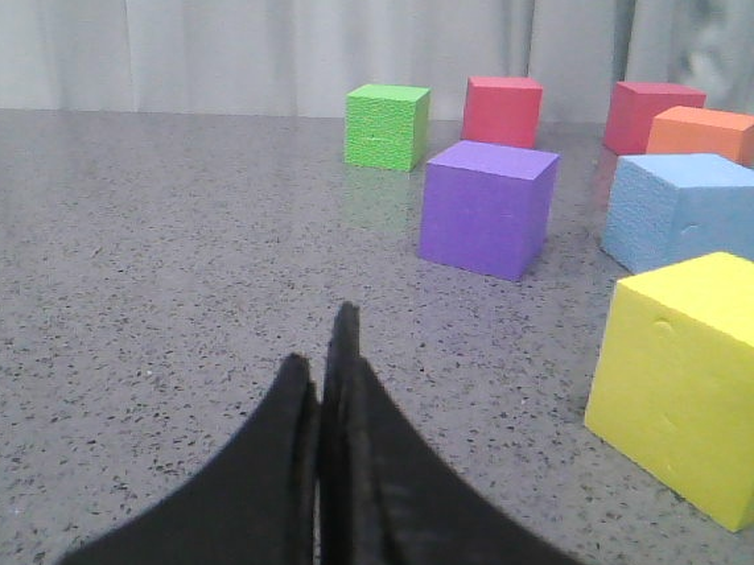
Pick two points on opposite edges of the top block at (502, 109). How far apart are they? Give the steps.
True span: about 6.8 cm
Opposite edges: (464, 105), (539, 114)
Span in pixels = sqrt((539 - 464)^2 + (114 - 105)^2) = 76 px
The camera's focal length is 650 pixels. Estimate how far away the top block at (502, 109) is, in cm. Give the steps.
Depth = focal length * true span / span in pixels = 650 * 6.8 / 76 = 58.2 cm
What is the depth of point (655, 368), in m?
0.216
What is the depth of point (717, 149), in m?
0.457
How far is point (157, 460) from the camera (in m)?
0.227
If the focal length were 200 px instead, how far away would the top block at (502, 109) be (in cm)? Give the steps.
Depth = focal length * true span / span in pixels = 200 * 6.8 / 76 = 17.9 cm
